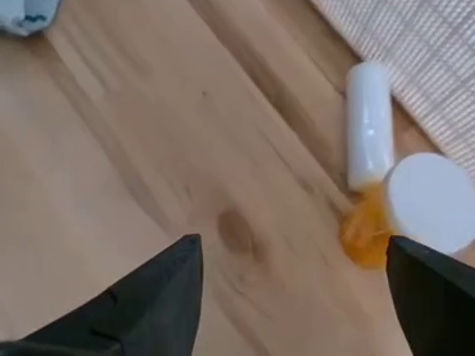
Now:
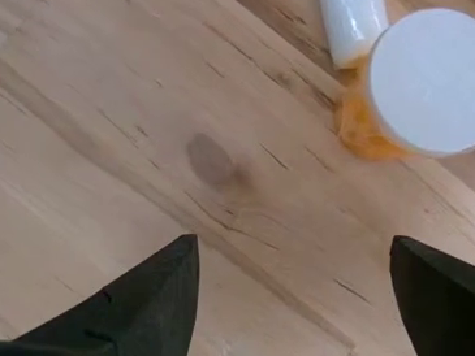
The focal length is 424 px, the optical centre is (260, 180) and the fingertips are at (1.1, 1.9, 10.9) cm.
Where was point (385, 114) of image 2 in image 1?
[396, 212]
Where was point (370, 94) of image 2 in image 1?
[386, 196]
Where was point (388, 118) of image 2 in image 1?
[398, 215]
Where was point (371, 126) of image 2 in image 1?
[379, 224]
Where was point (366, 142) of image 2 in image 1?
[368, 242]
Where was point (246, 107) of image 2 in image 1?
[274, 198]
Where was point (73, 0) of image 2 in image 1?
[164, 83]
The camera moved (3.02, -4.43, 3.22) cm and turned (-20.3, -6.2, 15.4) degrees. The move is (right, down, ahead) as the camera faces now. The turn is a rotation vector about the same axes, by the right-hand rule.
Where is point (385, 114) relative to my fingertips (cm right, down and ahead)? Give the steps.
In image 1: (396, 212)
Lens distortion: small
With the camera's turn undone = (396, 212) rotated by (20.3, 6.2, -15.4) degrees = (440, 10)
Parallax in y = 10 − 114 = -104 px
Pixels from centre = 10 − 180 = -170 px
Depth = (focal length × move down − pixels from centre × move ahead) / parallax = (424 × (-4.43) − (-170) × 3.22) / (-104) = (-1878.32 − (-547.4)) / (-104) = -1330.92 / (-104) = 12.8 cm
Right of the camera = (x − centre x) × depth / focal length = (385 − 260) × 12.8 / 424 = 3.8 cm
Down from the camera = (y − centre y) × depth / focal length = (114 − 180) × 12.8 / 424 = -2.0 cm
From the fingertips = (right, down, depth) − fingertips = (3.8, -2.0, 12.8) − (1.1, 1.9, 10.9) = (2.7, -3.9, 1.9) cm
Is that point where the fingertips would close? no
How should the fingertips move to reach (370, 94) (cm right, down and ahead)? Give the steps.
In image 1: (386, 196)
Lens distortion: small
With the camera's turn undone = (386, 196) rotated by (20.3, 6.2, -15.4) degrees = (426, -6)
Parallax in y = -6 − 94 = -100 px
Pixels from centre = -6 − 180 = -186 px
Depth = (focal length × move down − pixels from centre × move ahead) / parallax = (424 × (-4.43) − (-186) × 3.22) / (-100) = (-1878.32 − (-598.92)) / (-100) = -1279.4 / (-100) = 12.8 cm
Right of the camera = (x − centre x) × depth / focal length = (370 − 260) × 12.8 / 424 = 3.3 cm
Down from the camera = (y − centre y) × depth / focal length = (94 − 180) × 12.8 / 424 = -2.6 cm
From the fingertips = (right, down, depth) − fingertips = (3.3, -2.6, 12.8) − (1.1, 1.9, 10.9) = (2.2, -4.5, 1.9) cm
Is that point where the fingertips would close? no
